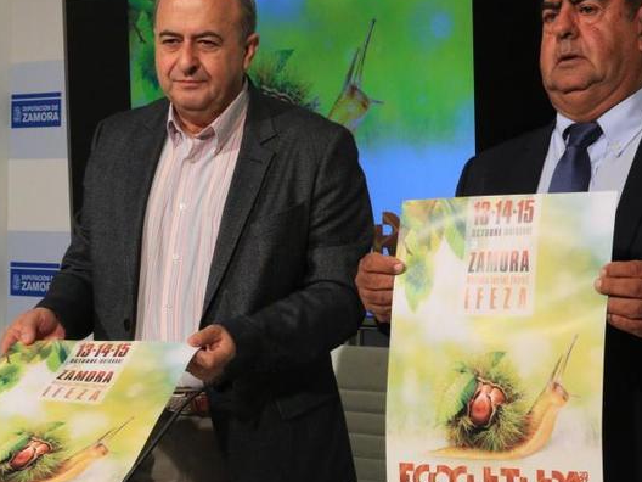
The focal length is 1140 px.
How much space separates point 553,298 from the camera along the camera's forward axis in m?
1.56

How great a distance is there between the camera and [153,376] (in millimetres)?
1688

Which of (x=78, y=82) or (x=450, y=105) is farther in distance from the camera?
(x=78, y=82)

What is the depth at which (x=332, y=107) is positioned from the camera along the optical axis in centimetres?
428

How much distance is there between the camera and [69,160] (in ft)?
15.7

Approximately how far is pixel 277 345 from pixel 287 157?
41 cm

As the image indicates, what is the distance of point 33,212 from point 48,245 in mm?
175

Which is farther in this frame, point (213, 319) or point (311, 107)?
point (311, 107)

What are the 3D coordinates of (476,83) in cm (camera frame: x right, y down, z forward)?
(54, -55, 397)

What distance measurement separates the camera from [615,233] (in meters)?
1.80

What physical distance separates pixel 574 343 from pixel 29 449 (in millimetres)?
797

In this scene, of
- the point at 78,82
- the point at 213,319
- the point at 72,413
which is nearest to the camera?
the point at 72,413

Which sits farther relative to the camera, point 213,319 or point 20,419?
point 213,319

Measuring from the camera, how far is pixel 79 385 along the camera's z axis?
1.74 meters

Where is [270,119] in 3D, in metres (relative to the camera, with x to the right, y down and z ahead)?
(-0.10, -0.24, 2.25)

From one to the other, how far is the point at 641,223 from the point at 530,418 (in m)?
0.43

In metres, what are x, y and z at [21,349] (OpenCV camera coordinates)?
(-0.49, 0.18, 1.89)

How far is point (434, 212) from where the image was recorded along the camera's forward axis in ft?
5.60

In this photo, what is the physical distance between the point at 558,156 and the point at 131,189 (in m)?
0.83

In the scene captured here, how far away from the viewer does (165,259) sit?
219 cm

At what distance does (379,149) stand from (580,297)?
269cm

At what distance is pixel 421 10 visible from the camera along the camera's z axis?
4.07 metres

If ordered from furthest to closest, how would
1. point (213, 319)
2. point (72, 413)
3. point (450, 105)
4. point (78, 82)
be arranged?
point (78, 82)
point (450, 105)
point (213, 319)
point (72, 413)
